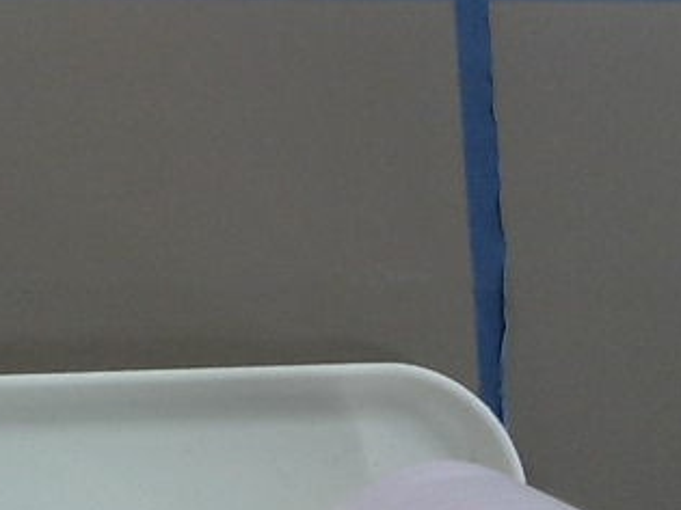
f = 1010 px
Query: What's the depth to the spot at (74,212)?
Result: about 254 millimeters
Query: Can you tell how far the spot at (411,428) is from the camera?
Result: about 261 millimeters
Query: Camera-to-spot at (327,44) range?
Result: about 271 millimeters
